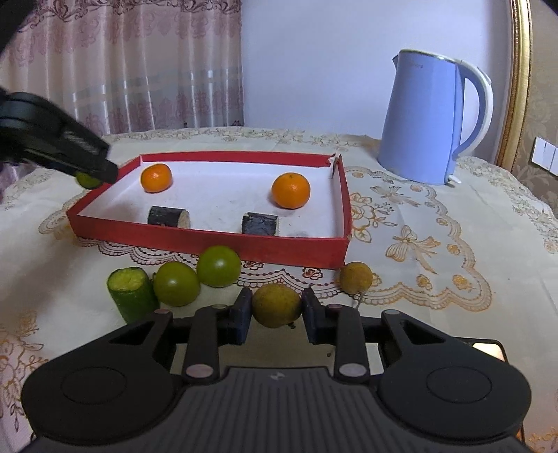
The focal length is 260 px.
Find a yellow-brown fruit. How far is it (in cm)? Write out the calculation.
Pixel: (277, 305)
Edge pixels: (276, 283), (276, 328)
Size in pixels = 328 − 283 = 45 px
Physical size ≈ 2.3 cm
Distance from the camera = focal length × physical size / size in pixels = 260 × 2.3 / 45 = 13.3 cm
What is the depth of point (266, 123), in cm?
126.8
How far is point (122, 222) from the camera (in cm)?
22.0
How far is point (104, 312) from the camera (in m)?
0.173
